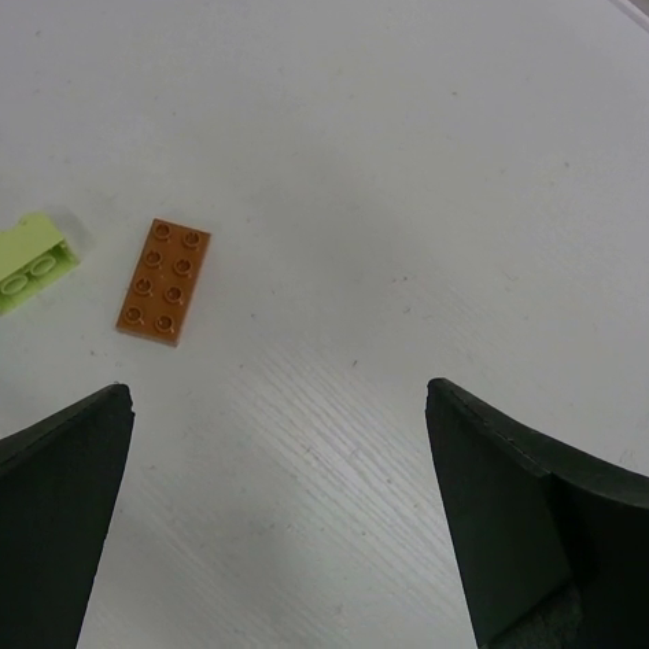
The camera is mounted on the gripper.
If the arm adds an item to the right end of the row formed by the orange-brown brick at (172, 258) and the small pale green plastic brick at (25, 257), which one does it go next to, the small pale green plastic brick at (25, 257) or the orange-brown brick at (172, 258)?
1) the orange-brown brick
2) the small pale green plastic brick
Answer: 1) the orange-brown brick
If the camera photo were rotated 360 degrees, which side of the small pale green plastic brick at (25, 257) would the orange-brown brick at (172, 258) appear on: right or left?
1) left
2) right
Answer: 2) right
